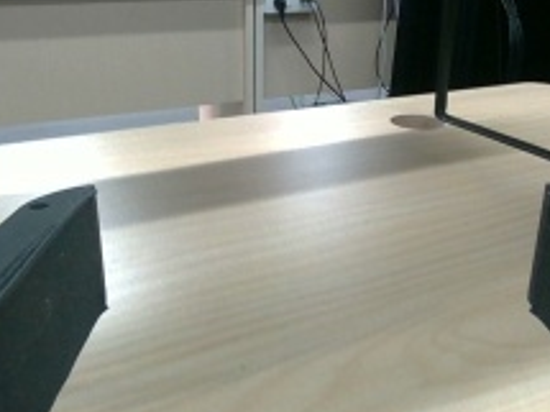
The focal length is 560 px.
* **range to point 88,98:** 4.5 feet
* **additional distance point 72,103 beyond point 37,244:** 4.2 feet
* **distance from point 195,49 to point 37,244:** 4.6 feet
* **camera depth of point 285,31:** 4.9 feet
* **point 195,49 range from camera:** 4.6 feet
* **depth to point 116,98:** 4.6 feet
